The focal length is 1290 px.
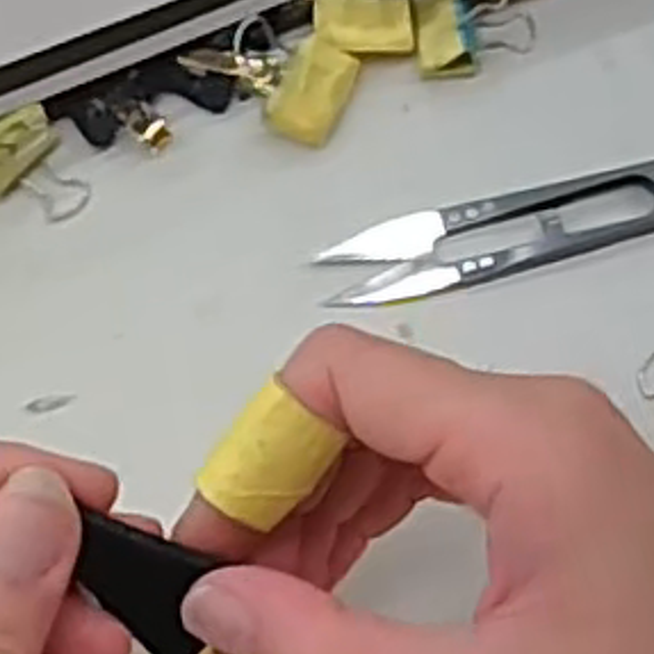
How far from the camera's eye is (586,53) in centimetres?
37.4

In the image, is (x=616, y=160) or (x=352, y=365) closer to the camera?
(x=352, y=365)

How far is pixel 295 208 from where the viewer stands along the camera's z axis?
0.36 m

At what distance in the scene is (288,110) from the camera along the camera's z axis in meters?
0.36

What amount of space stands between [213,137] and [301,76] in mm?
31

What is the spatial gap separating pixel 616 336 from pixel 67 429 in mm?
148

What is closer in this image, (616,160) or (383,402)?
(383,402)

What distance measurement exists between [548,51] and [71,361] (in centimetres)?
16.2

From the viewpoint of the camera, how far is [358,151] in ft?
1.20

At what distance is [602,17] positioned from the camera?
37.8 centimetres

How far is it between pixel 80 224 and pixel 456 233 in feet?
0.34

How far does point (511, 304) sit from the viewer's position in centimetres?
34.8

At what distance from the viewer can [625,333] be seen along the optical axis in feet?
1.13

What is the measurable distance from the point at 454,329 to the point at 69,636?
0.15m

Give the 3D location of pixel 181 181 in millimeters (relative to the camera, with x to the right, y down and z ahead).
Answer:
(-41, -41, 366)

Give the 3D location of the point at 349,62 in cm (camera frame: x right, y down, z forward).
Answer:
(0.7, -7.5, 36.7)

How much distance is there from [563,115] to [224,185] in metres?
0.10

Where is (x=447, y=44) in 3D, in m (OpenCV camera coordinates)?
(0.034, -0.080, 0.364)

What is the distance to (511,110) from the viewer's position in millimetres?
367

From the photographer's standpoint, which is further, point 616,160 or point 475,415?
point 616,160

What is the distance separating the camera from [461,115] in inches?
14.47
